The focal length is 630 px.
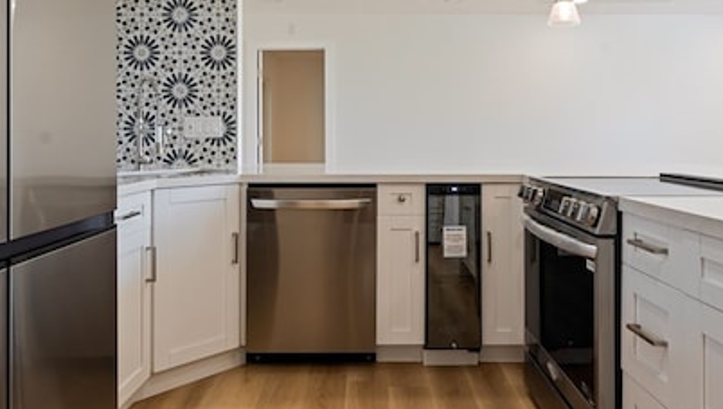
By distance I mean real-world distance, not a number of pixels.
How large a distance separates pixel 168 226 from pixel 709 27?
6496 millimetres

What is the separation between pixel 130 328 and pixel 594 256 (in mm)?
1633

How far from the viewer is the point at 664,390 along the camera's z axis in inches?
60.6

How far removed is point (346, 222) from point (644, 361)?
5.14ft

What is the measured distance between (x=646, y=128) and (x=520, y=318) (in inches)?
185

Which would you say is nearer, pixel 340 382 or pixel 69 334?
pixel 69 334

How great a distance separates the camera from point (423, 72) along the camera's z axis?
6732 millimetres

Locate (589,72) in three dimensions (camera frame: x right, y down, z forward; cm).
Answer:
(250, -144, 674)

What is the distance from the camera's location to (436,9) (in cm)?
647

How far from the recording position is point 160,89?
11.1ft

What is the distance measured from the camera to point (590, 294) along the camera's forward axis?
1.88m

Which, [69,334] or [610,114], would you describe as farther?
[610,114]

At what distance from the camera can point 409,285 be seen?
9.80ft

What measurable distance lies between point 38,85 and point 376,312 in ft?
6.60

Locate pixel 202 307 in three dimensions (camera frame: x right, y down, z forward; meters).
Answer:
(-0.69, 0.44, 2.79)

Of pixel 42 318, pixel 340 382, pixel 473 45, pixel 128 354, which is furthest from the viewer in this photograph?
pixel 473 45

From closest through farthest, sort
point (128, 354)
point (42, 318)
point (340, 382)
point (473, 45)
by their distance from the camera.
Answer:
point (42, 318)
point (128, 354)
point (340, 382)
point (473, 45)

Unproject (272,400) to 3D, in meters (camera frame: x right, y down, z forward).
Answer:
(-0.35, 0.78, 2.59)

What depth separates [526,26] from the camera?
6.68m

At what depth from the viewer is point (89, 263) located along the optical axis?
155 centimetres

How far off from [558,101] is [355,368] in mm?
4773

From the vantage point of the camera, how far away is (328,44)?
22.0 ft

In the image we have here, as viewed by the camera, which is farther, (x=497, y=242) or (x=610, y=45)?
(x=610, y=45)
